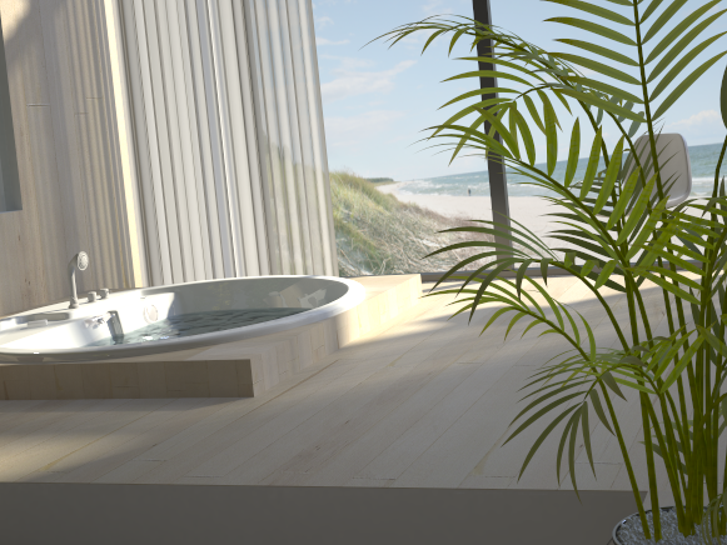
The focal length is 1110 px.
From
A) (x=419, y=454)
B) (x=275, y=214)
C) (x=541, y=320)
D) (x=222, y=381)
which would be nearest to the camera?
(x=541, y=320)

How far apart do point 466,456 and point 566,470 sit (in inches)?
11.4

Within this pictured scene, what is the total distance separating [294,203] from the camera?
586 centimetres

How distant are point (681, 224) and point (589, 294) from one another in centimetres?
352

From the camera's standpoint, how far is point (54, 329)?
4754mm

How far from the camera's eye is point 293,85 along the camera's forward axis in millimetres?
5755

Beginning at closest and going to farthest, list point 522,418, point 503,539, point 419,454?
1. point 503,539
2. point 419,454
3. point 522,418

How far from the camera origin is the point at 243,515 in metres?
2.81

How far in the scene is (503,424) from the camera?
3047 millimetres

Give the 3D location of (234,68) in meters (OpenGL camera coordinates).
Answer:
(-0.68, 1.08, -5.88)

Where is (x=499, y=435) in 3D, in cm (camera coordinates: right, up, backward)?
(36, -43, -295)

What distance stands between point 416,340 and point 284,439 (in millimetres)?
1223

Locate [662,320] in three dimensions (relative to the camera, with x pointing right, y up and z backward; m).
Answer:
(1.13, -0.18, -4.14)

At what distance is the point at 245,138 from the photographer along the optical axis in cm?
586

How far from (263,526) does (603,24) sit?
43.9 feet

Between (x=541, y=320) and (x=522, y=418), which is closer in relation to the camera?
(x=541, y=320)

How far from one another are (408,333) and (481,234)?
37.3 ft

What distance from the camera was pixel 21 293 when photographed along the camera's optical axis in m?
5.42

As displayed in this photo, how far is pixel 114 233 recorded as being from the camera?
20.0 feet

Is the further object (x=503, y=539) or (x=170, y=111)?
(x=170, y=111)

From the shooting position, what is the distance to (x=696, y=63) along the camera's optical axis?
14.7 m

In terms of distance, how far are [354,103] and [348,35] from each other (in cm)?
94
